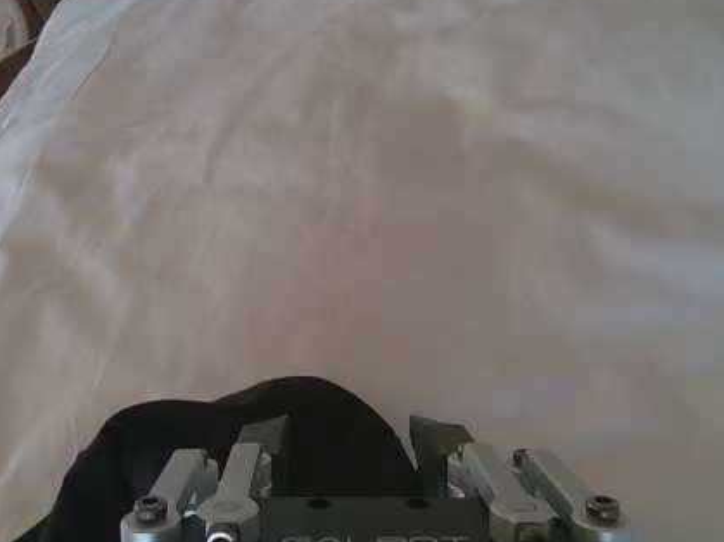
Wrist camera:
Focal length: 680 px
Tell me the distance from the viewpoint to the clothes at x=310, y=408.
About 23.8 centimetres.
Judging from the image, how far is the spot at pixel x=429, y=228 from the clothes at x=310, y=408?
About 12.2 centimetres.
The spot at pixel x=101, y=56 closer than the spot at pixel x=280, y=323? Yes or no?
No.
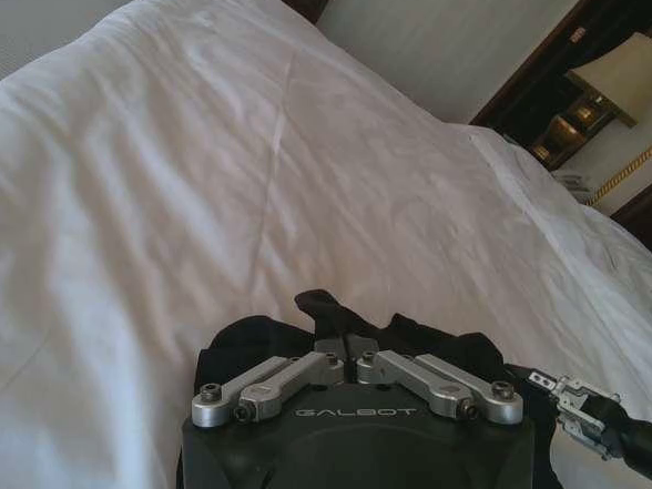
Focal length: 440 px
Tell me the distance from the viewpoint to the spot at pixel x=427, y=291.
About 60.7 centimetres.
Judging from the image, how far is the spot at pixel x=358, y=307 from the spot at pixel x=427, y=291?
About 15.9 centimetres.
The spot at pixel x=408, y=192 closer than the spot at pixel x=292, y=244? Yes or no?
No.
